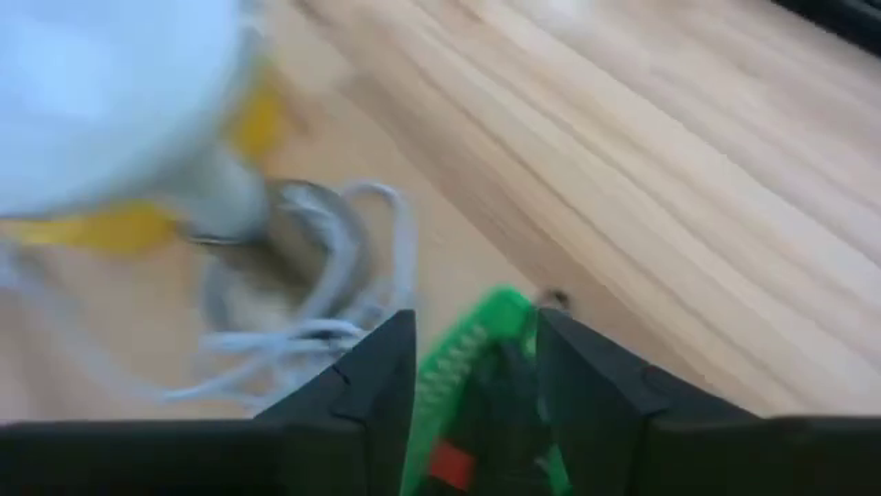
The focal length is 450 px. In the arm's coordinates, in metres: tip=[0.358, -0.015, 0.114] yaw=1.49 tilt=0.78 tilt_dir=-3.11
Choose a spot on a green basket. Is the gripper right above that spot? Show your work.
Green basket: at (493, 323)
Spot straight below the gripper: (484, 374)
Offset right in the image ≈ 0.004 m
Offset up in the image ≈ 0.020 m
Image right, in the arm's axes = (cos(yaw), sin(yaw)) = (cos(1.49), sin(1.49)) = (0.081, 0.997)
Image up, in the arm's axes = (-sin(yaw), cos(yaw)) = (-0.997, 0.081)
Move = offset right * image right + offset up * image up = 0.004 * (0.081, 0.997) + 0.020 * (-0.997, 0.081) = (-0.020, 0.006) m
Target = tip + move = (0.358, -0.015) + (-0.020, 0.006) = (0.338, -0.009) m
Length of the move = sqrt((-0.020)^2 + 0.006^2) = 0.021 m
Lined up (within 0.02 m)? 0.021 >= 0.02, so no
